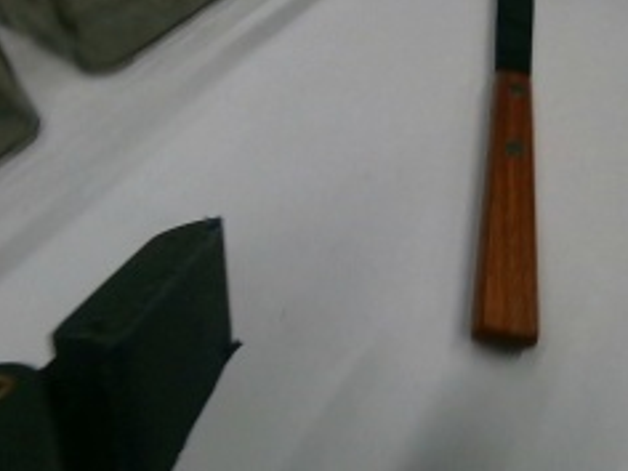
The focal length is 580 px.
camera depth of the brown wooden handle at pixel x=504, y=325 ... 0.140m
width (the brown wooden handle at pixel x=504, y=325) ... 0.014m
